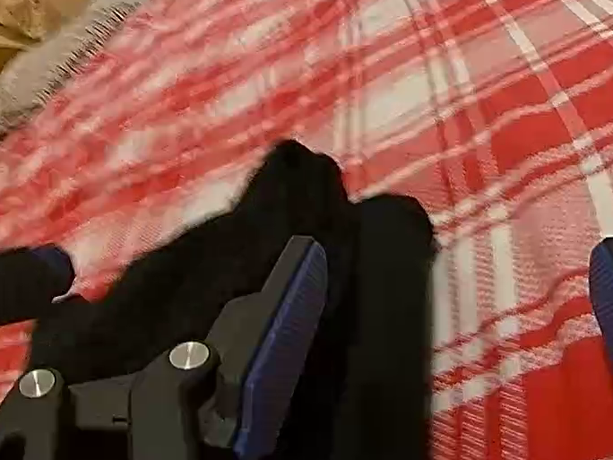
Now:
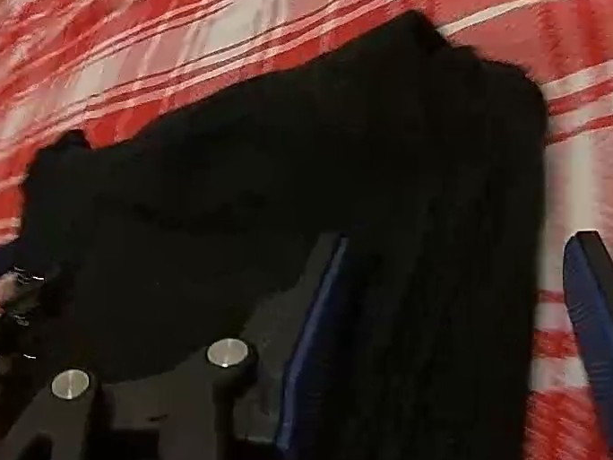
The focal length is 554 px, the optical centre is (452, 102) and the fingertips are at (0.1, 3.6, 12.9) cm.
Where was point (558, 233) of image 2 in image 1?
[452, 305]
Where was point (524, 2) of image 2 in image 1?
[428, 160]
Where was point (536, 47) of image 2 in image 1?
[435, 189]
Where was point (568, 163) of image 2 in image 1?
[456, 260]
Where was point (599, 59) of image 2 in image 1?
[478, 189]
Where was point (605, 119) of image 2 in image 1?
[481, 227]
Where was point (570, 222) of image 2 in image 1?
[458, 297]
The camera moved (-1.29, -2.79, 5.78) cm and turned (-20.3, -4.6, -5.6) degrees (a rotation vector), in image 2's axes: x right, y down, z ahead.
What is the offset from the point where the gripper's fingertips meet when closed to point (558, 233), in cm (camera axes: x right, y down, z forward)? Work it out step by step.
Match in image 1: (452, 305)
Lens distortion: small
With the camera's turn undone = (452, 305) rotated by (20.3, 4.6, 5.6) degrees = (486, 102)
Disparity in y = 102 − 233 = -131 px
Pixels from centre = 102 − 102 = 0 px
Depth = (focal length × move down − pixels from centre × move ahead) / disparity = (554 × (-2.79) − 0 × 5.78) / (-131) = (-1545.66 − 0) / (-131) = -1545.66 / (-131) = 11.8 cm
Right of the camera = (x − centre x) × depth / focal length = (558 − 452) × 11.8 / 554 = 2.3 cm
Down from the camera = (y − centre y) × depth / focal length = (233 − 102) × 11.8 / 554 = 2.8 cm
Offset = (right, down, depth) − fingertips = (2.3, 2.8, 11.8) − (0.1, 3.6, 12.9) = (2.2, -0.8, -1.1) cm
Is that point where the fingertips would close? maybe
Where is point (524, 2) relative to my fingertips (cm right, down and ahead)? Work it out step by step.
Match in image 1: (428, 160)
Lens distortion: small
With the camera's turn undone = (428, 160) rotated by (20.3, 4.6, 5.6) degrees = (477, -40)
Disparity in x = 477 − 524 = -47 px
Pixels from centre = 477 − 452 = 25 px
Depth = (focal length × move right − pixels from centre × move ahead) / disparity = (554 × (-1.29) − 25 × 5.78) / (-47) = (-714.66 − 144.5) / (-47) = -859.16 / (-47) = 18.3 cm
Right of the camera = (x − centre x) × depth / focal length = (524 − 452) × 18.3 / 554 = 2.4 cm
Down from the camera = (y − centre y) × depth / focal length = (2 − 102) × 18.3 / 554 = -3.3 cm
Offset = (right, down, depth) − fingertips = (2.4, -3.3, 18.3) − (0.1, 3.6, 12.9) = (2.3, -6.9, 5.4) cm
Is that point where the fingertips would close? no
